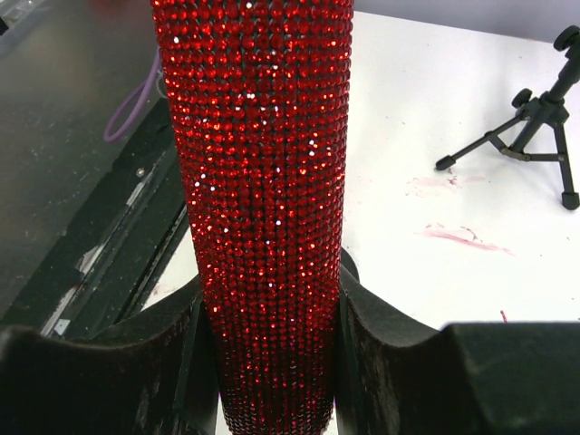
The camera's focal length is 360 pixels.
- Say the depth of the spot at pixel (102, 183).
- about 46.9 cm
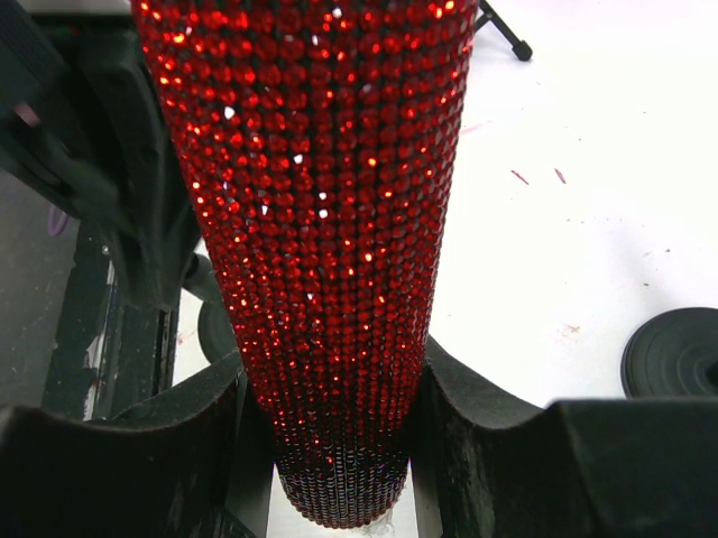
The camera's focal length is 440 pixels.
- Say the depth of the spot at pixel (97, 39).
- about 16.9 cm
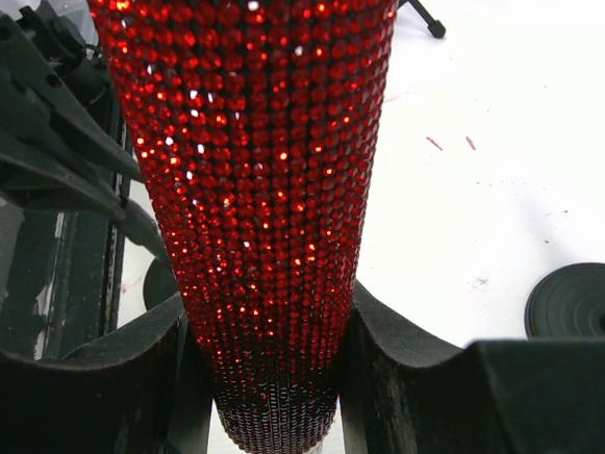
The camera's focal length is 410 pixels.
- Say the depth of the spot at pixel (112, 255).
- about 46.1 cm
